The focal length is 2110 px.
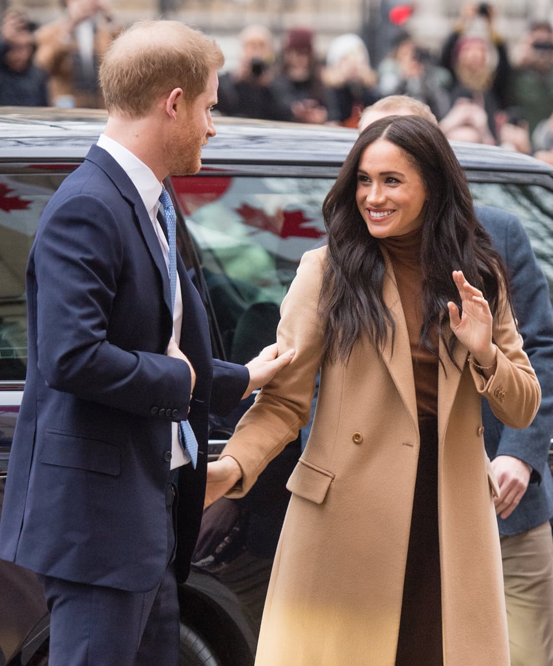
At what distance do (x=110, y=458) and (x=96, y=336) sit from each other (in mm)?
329

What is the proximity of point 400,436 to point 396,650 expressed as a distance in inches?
21.4

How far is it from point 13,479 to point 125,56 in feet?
2.85

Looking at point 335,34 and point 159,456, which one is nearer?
point 159,456

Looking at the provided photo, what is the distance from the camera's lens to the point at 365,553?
195 inches

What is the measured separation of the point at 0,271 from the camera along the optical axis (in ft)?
17.8

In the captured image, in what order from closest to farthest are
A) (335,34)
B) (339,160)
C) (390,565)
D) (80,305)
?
(80,305) < (390,565) < (339,160) < (335,34)

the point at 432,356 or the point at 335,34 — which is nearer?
the point at 432,356

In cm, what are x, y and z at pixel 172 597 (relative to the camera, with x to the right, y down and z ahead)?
(-23, 58, 462)

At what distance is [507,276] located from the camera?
5215 millimetres

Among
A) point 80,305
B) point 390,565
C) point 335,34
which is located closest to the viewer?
point 80,305

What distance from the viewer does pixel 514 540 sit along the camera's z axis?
595 centimetres

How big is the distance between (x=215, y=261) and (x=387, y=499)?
1393mm

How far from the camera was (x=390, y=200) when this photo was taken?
4930 millimetres

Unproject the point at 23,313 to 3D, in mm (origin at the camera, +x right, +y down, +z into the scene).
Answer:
(-654, -50, 5453)

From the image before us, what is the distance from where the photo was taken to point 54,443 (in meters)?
4.04

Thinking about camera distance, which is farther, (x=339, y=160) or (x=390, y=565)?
(x=339, y=160)

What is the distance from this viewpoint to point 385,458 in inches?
193

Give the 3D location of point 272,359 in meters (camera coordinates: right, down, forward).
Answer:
(-0.01, 0.06, 5.08)

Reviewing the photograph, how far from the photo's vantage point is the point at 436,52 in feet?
77.7

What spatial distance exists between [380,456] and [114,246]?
1163mm

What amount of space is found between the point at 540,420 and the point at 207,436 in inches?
53.8

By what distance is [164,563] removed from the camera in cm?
428
